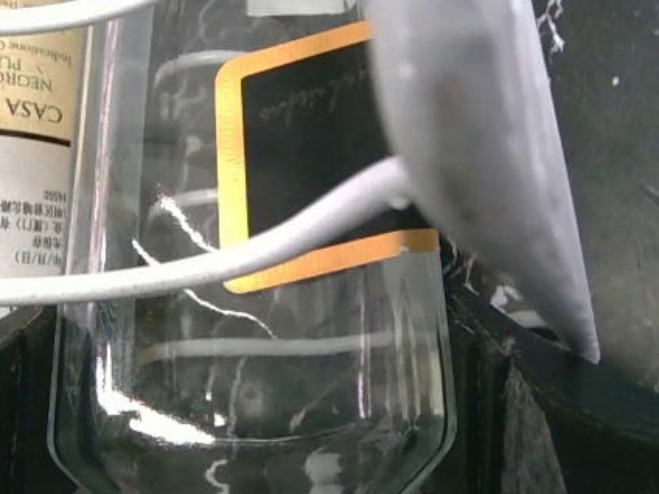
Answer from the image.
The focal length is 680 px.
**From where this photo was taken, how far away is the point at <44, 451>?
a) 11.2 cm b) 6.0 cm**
a

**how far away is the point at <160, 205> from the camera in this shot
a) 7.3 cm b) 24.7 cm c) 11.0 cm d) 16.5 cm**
c

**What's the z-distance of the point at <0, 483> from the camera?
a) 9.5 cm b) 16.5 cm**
a

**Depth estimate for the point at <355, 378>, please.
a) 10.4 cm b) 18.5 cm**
a

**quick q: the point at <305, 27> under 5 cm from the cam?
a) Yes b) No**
b

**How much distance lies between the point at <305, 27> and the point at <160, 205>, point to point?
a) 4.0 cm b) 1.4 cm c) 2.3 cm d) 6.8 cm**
a

